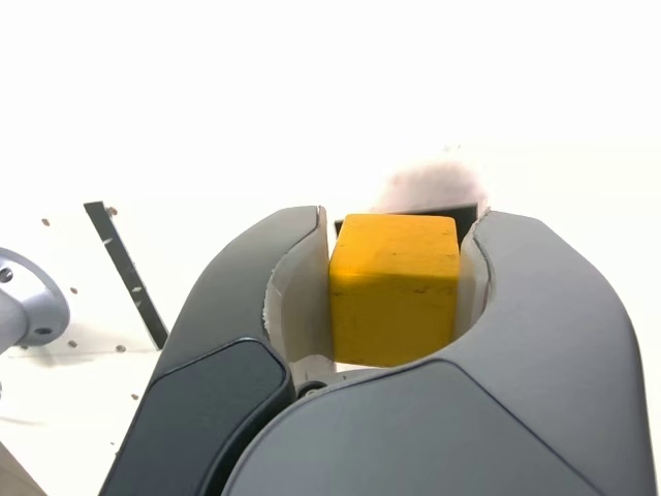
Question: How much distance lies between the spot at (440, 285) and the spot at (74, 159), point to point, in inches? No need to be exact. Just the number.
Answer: 11

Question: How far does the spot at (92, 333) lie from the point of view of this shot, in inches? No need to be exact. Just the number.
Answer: 15

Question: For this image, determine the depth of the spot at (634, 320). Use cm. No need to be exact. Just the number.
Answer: 29

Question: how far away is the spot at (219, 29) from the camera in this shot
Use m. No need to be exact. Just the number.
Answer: 0.24

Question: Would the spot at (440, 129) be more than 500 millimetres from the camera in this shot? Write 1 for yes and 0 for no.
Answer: 0

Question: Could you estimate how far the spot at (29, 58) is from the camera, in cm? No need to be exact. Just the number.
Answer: 26

